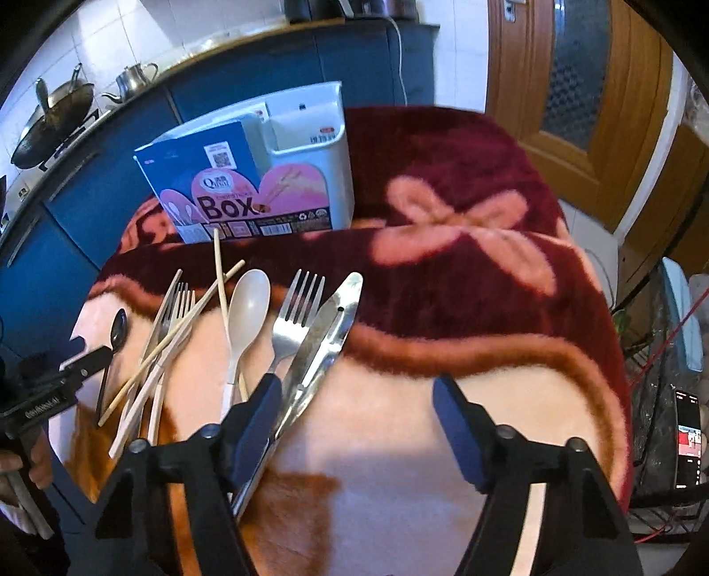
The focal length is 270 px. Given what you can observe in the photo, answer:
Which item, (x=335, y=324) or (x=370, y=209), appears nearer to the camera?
(x=335, y=324)

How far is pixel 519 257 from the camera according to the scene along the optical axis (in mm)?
174

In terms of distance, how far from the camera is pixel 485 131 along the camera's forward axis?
0.943 feet

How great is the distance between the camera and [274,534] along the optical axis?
104 mm

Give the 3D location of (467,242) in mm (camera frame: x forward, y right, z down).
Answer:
(186, 83, -49)

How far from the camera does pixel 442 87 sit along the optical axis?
1.027m

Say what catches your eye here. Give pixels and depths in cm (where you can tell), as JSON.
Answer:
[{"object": "knife", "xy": [330, 330], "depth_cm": 16.4}, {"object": "upright utensil box", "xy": [262, 186], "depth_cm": 17.7}, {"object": "maroon-and-peach floral blanket", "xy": [443, 310], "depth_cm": 16.2}, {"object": "wok", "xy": [49, 120]}, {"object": "white spoon", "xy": [248, 306], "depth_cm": 17.2}]

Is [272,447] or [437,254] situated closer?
[272,447]

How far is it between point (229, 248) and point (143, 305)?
105 mm

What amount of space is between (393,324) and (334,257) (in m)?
0.069

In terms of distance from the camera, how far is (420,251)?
7.38 inches

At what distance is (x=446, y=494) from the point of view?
10.7cm

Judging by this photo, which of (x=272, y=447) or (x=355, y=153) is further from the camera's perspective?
(x=355, y=153)

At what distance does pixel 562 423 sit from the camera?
0.369 feet

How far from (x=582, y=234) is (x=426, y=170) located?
1.231m

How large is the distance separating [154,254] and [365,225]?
9.31 inches

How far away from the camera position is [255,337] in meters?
0.164

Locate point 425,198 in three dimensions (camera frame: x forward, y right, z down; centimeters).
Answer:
(23.8, 6.6, -10.4)
